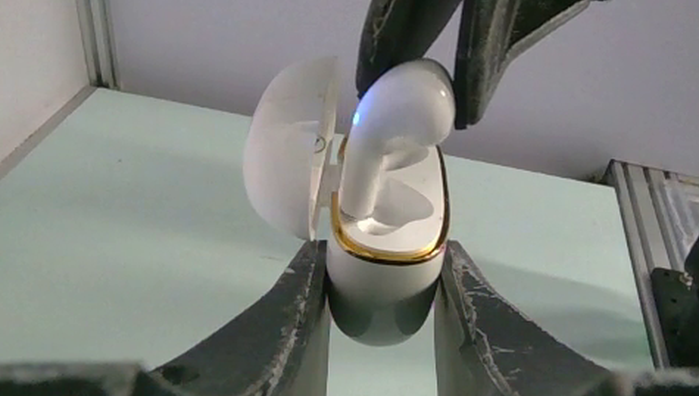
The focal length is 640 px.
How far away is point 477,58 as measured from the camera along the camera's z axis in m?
0.104

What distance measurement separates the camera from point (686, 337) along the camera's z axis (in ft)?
1.935

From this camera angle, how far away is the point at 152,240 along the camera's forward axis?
2.177 ft

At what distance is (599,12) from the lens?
73.4 centimetres

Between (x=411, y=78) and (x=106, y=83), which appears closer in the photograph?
(x=411, y=78)

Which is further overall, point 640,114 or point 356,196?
point 640,114

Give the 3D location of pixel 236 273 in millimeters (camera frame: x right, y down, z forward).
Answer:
(-110, 73, 640)

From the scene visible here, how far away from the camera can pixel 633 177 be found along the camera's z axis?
2.712 feet

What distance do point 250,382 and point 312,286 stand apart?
0.042 metres

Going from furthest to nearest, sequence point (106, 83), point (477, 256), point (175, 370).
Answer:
point (106, 83) > point (477, 256) > point (175, 370)

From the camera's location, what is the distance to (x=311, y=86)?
0.417ft

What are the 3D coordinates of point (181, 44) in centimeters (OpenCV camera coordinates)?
(-22.6, -20.9, 87.1)

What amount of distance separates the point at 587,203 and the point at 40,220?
62.4 cm

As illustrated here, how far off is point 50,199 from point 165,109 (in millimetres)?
206

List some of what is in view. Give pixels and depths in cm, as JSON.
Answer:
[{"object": "white earbud", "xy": [398, 124], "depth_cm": 10.5}, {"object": "white case", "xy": [386, 261], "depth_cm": 11.1}]

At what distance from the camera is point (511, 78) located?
0.809m

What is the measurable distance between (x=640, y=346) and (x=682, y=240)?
19.3cm

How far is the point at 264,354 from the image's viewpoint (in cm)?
8.4
